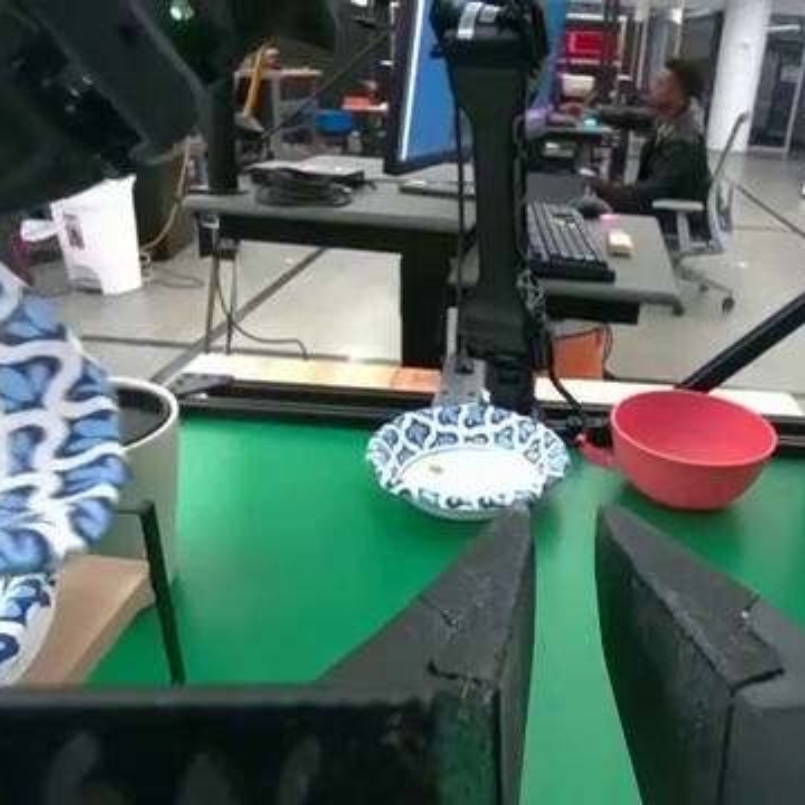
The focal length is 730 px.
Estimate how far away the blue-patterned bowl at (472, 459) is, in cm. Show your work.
Actual span ≈ 18.5 cm
Edge pixels: (367, 462), (569, 462)
Span in the image = 569 − 367 = 202 px
Depth = focal length × actual span / span in the image = 730 × 18.5 / 202 = 66.9 cm
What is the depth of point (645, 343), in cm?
322.7
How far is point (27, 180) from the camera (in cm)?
26.4
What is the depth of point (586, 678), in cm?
48.8
